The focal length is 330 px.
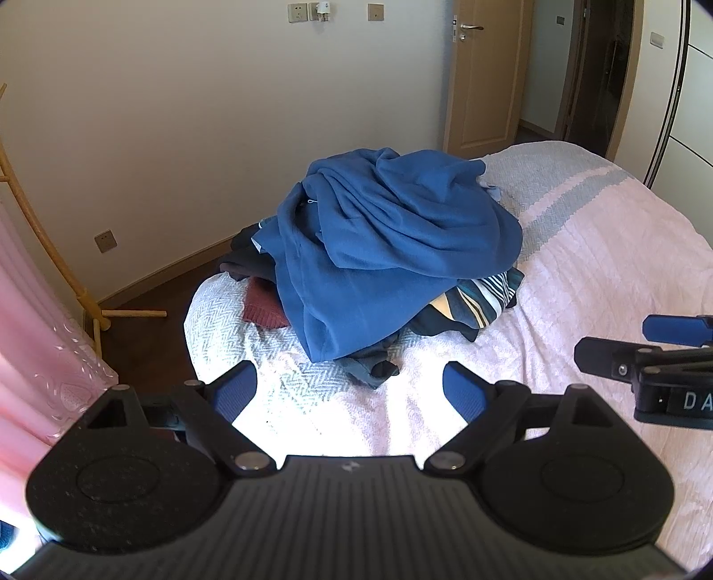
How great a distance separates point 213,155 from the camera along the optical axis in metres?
1.054

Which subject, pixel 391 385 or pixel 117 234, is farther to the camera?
pixel 117 234

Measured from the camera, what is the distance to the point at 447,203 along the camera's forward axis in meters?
0.438

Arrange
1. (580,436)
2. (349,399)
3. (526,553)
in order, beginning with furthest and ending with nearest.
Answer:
(349,399) > (580,436) > (526,553)

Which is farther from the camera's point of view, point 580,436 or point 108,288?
point 108,288

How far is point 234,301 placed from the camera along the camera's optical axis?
1.721ft

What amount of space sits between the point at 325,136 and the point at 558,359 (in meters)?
1.170

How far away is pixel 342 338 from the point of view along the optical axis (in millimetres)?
410

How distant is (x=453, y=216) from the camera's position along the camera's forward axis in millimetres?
425

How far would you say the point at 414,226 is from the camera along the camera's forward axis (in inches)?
16.10

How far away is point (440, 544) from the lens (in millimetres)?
41

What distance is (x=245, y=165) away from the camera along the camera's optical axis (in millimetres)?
1147

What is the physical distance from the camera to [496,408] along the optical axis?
83mm

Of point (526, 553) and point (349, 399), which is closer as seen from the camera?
point (526, 553)

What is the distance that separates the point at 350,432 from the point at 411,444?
0.268 ft

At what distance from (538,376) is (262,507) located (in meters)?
0.493

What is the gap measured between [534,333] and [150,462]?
554 millimetres

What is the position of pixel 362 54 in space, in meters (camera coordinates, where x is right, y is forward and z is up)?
(0.034, 1.051, 0.946)

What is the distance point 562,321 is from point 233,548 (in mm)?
593

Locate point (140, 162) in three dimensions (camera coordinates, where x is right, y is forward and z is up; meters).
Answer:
(-0.742, 0.909, 0.462)

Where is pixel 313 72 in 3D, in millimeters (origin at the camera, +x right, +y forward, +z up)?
(-150, 1023, 826)

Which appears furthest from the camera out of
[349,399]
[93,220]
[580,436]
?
[93,220]

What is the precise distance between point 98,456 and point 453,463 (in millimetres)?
78
